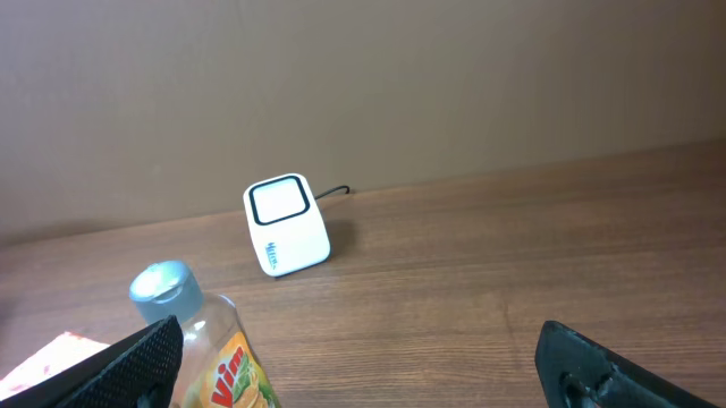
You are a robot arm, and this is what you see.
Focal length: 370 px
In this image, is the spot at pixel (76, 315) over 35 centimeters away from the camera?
Yes.
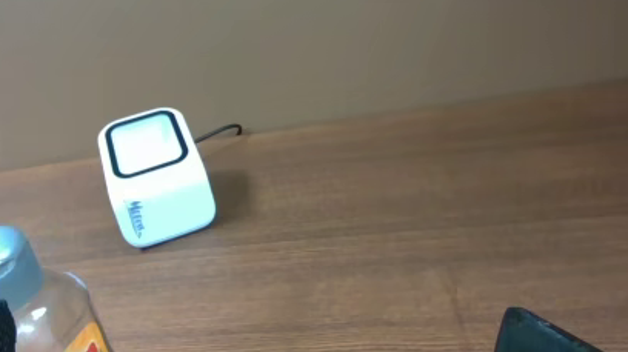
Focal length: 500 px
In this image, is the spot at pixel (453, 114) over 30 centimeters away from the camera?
Yes.
